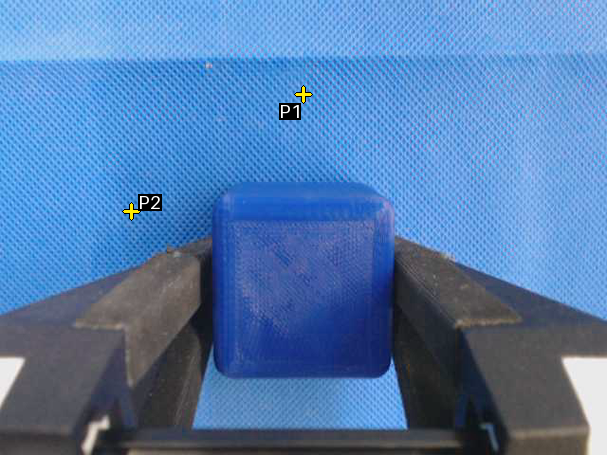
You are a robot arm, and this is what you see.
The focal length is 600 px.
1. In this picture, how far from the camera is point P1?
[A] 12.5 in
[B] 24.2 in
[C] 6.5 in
C
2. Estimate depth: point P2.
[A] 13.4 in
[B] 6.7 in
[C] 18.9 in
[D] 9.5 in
B
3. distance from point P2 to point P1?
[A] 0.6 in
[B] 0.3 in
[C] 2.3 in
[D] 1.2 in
C
